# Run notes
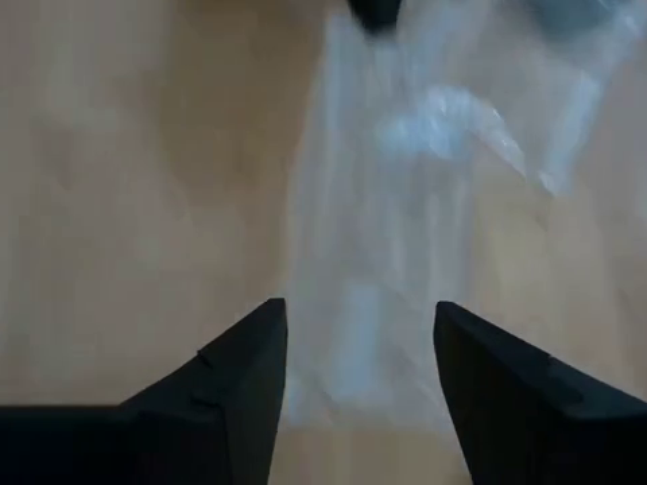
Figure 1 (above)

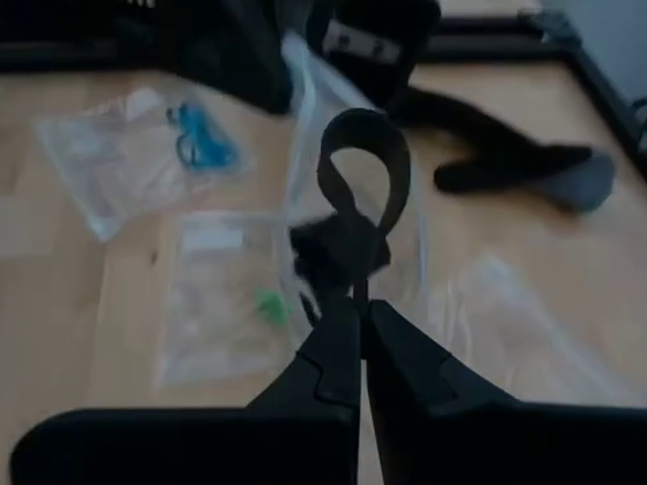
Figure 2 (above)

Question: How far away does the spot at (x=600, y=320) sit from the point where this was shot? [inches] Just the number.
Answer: 14.1

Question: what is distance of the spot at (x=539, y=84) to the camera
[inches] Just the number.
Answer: 20.4

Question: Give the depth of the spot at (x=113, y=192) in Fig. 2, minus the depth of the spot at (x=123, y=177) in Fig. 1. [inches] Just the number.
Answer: 7.9

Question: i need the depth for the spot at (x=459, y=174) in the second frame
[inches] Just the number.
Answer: 16.1

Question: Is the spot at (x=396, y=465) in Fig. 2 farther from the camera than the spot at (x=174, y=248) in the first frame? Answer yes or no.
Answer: no

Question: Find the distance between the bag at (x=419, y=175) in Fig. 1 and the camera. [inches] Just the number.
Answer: 9.2

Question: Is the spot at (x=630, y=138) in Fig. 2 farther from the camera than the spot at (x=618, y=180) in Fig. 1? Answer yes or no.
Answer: yes

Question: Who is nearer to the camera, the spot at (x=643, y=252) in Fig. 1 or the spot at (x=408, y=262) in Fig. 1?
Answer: spot at (x=408, y=262) in Fig. 1

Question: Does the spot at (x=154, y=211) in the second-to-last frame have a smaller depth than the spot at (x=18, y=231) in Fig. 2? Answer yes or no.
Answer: yes

